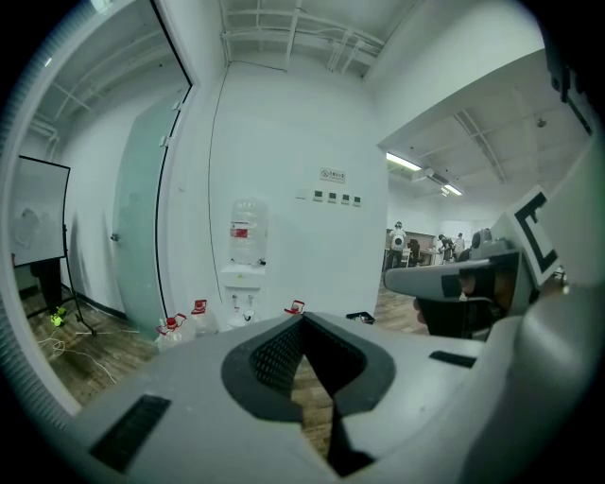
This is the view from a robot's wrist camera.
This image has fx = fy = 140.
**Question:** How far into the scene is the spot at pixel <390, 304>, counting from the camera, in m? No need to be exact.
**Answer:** 2.17 metres, roughly.

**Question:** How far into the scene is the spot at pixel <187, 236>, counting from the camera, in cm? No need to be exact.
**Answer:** Roughly 99 centimetres from the viewpoint.

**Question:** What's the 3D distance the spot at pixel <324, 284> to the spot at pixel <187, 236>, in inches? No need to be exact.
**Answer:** I'd say 50 inches.

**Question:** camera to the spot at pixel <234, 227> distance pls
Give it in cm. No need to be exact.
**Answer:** 88 centimetres or so.

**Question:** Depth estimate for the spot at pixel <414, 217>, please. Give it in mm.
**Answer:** Looks like 4288 millimetres.

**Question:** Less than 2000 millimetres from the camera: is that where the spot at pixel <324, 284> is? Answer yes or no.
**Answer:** yes

